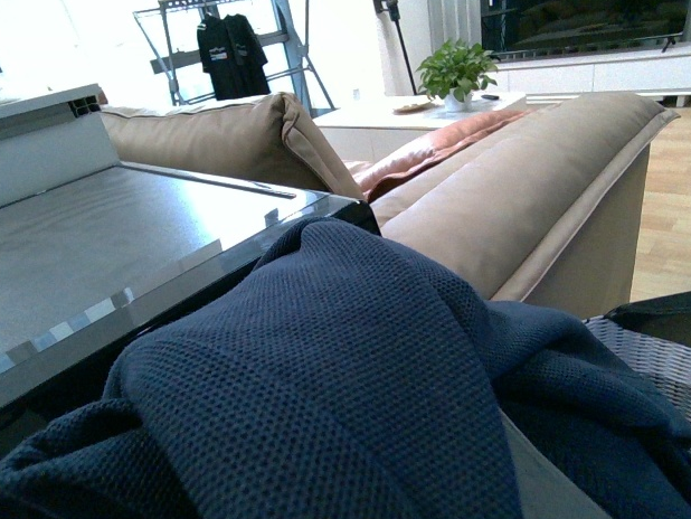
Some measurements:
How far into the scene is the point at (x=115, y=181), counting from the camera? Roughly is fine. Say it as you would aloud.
fifty-eight centimetres

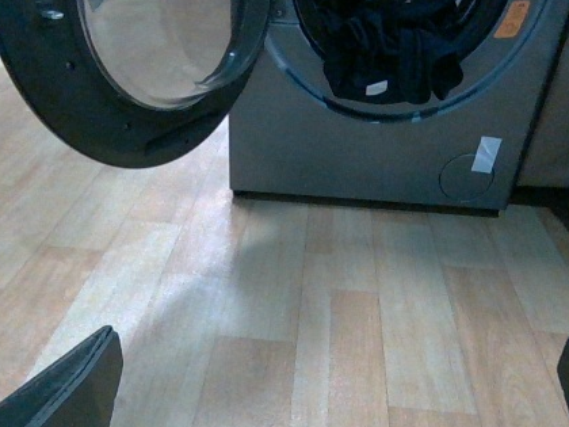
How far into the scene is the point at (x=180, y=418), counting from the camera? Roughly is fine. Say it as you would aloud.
seventy-one centimetres

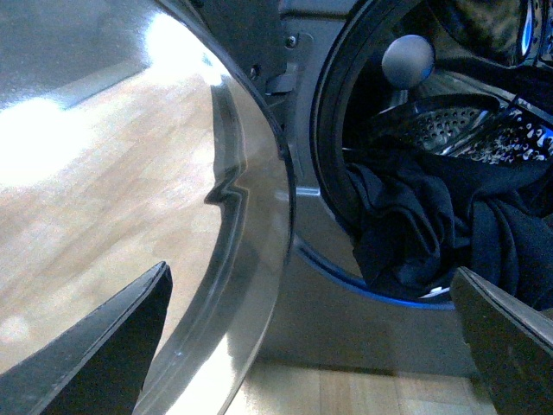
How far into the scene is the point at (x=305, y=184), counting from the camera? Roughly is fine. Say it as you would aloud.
forty-two centimetres

